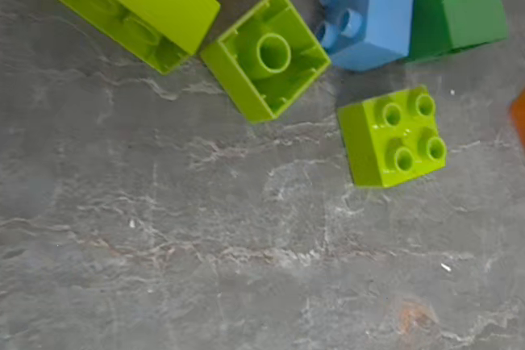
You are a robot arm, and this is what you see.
[request] Would shoving the lime square brick @ <393, 140> rightward bring it closer to the middle of the picture?
[reply] no
[request] Scanning this image left to right, as in English, would you reach the lime square brick @ <393, 140> before or after the centre?
[reply] after
